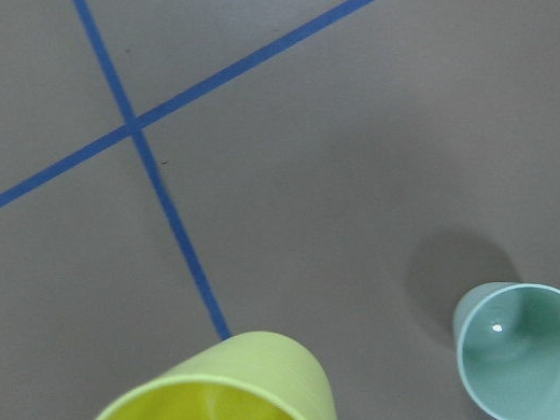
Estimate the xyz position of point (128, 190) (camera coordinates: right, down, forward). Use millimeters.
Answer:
(-119, -16, 397)

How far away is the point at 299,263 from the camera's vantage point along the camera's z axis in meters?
0.37

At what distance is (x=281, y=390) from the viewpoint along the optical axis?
0.15 metres

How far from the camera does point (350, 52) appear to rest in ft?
1.21

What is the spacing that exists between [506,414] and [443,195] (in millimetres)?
148

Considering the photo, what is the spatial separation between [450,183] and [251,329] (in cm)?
18.2

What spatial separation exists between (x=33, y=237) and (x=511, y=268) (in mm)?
368

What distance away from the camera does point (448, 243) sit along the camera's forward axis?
1.159 ft

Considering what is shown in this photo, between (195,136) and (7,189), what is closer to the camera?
(195,136)

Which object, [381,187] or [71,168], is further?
[71,168]

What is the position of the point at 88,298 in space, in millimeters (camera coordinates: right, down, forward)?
(-151, 70, 401)

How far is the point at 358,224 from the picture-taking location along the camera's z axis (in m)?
0.36

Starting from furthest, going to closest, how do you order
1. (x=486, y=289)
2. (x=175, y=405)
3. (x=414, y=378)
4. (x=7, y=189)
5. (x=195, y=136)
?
(x=7, y=189) > (x=195, y=136) > (x=414, y=378) > (x=486, y=289) > (x=175, y=405)

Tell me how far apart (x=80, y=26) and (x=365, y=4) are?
22.9 centimetres

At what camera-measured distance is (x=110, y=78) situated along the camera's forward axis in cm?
40.1

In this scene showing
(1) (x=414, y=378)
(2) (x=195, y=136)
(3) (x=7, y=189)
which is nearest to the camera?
(1) (x=414, y=378)

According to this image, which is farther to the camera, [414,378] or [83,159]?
[83,159]

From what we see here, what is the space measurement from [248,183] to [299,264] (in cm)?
7.3

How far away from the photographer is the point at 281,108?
14.81 inches

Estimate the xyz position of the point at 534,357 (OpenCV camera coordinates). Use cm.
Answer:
(16.3, 9.4, 31.3)

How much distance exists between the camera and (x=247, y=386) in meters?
0.14

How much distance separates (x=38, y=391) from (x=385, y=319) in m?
0.28

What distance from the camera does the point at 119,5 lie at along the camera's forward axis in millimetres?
400
